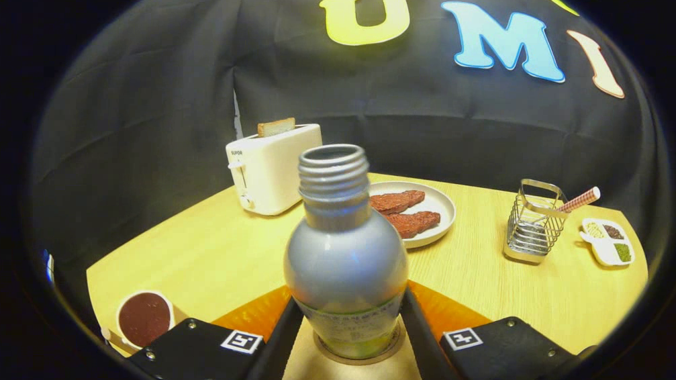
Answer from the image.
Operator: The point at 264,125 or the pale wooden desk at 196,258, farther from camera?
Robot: The point at 264,125
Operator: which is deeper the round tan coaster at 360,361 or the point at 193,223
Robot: The point at 193,223
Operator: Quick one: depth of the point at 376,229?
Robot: Approximately 4 inches
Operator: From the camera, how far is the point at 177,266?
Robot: Approximately 11 inches
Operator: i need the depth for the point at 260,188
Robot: Approximately 16 inches
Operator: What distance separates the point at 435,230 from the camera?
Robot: Approximately 11 inches
